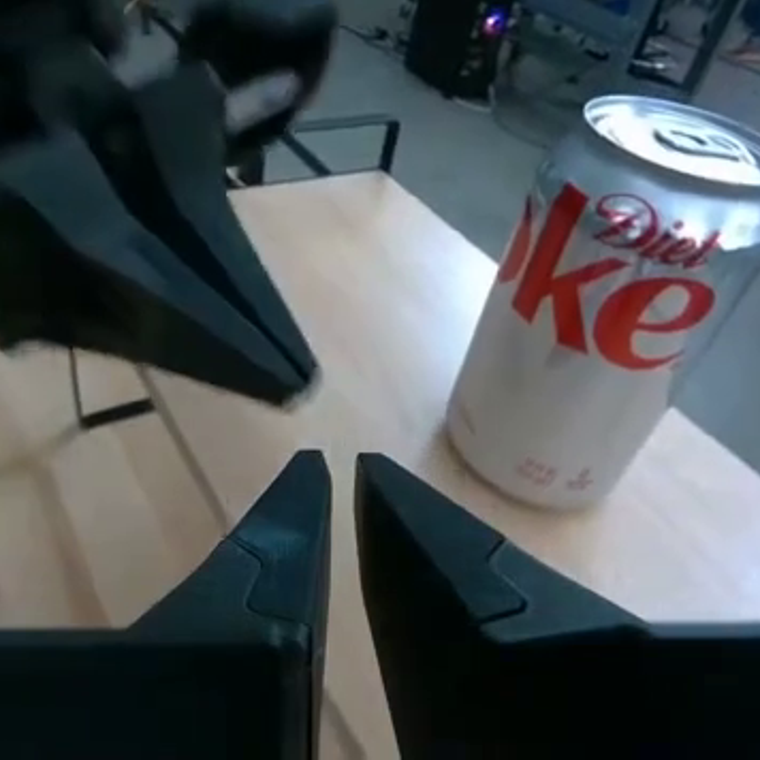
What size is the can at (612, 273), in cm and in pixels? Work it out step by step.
Physical size: about 13.1 cm
Opposite edges: (480, 473), (718, 116)
Size in pixels = sqrt((718 - 480)^2 + (473 - 116)^2) = 429 px
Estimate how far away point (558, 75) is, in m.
3.54
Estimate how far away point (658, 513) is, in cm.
24.6
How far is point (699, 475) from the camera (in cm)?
26.3
